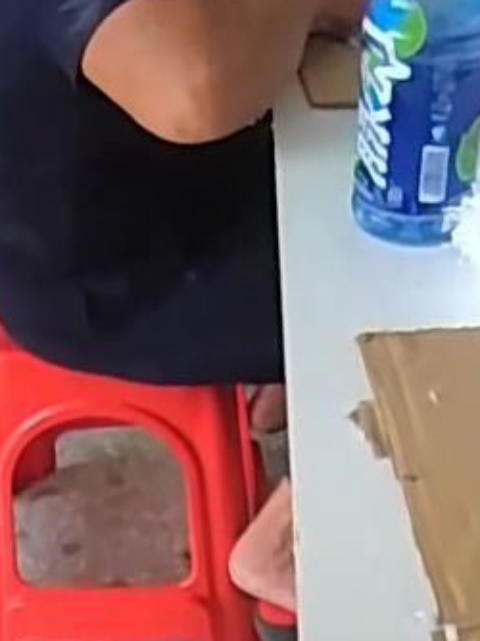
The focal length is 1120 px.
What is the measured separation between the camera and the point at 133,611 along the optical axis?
135.0 cm

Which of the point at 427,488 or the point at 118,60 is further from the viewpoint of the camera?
the point at 118,60

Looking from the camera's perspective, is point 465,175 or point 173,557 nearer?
point 465,175

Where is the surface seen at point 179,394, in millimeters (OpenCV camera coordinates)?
(-68, 83, 1259)

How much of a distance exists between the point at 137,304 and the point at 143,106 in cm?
31.9

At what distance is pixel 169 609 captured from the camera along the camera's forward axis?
53.03 inches

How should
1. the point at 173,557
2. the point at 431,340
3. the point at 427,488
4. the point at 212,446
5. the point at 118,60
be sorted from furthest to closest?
the point at 173,557 → the point at 212,446 → the point at 118,60 → the point at 431,340 → the point at 427,488

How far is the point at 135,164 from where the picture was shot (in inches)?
40.54

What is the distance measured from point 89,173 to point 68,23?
0.216 m

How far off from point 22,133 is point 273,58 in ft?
1.131

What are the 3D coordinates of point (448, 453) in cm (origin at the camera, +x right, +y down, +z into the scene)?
(9.3, 6.0, 50.2)

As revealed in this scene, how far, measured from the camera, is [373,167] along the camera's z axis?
663mm

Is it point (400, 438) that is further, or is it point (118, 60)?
point (118, 60)

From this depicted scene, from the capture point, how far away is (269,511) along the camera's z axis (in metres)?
1.271

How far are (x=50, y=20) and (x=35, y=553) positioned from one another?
0.926 m

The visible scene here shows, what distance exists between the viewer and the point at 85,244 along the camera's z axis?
1.064 meters

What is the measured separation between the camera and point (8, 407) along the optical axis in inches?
48.32

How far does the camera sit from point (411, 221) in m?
0.662

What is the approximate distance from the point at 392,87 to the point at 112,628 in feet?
3.001

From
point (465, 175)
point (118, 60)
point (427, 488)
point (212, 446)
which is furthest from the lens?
point (212, 446)

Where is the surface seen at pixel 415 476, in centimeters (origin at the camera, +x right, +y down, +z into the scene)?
(7.7, 6.9, 49.1)

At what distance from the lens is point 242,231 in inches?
41.66

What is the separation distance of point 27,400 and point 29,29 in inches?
18.12
